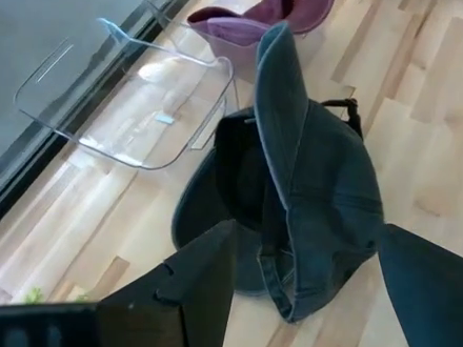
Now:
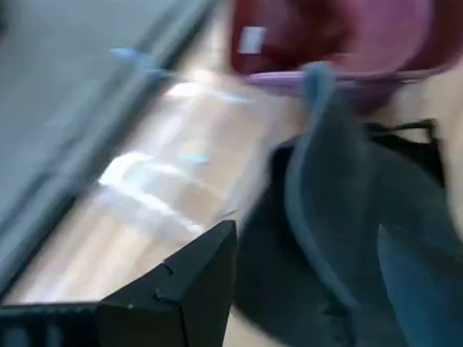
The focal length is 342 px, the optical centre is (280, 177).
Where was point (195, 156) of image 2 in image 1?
[154, 131]
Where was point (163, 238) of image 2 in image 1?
[123, 201]
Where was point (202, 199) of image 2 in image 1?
[160, 168]
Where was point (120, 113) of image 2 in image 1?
[86, 92]
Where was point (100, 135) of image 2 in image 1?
[66, 111]
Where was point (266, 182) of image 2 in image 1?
[213, 147]
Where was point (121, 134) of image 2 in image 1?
[86, 111]
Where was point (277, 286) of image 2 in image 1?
hidden
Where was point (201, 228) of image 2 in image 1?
[158, 192]
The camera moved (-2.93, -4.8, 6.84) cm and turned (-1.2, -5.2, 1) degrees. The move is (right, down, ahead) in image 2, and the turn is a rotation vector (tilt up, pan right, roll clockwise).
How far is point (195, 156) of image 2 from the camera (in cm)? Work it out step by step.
Same point in image 1: (154, 131)
Lens distortion: small
With the camera's turn undone = (154, 131) rotated by (1.2, 5.2, -1) degrees = (187, 127)
Parallax in y = 127 − 156 = -29 px
Pixels from centre = 127 − 177 = -50 px
Depth = (focal length × move down − pixels from centre × move ahead) ÷ parallax = (342 × (-4.8) − (-50) × 6.84) ÷ (-29) = (-1641.6 − (-342)) ÷ (-29) = -1299.6 ÷ (-29) = 44.8 cm
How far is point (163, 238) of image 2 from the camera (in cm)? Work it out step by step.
Same point in image 1: (123, 201)
Lens distortion: small
With the camera's turn undone = (123, 201) rotated by (1.2, 5.2, -1) degrees = (160, 195)
Parallax in y = 195 − 238 = -43 px
Pixels from centre = 195 − 177 = 18 px
Depth = (focal length × move down − pixels from centre × move ahead) ÷ parallax = (342 × (-4.8) − 18 × 6.84) ÷ (-43) = (-1641.6 − 123.12) ÷ (-43) = -1764.72 ÷ (-43) = 41.0 cm
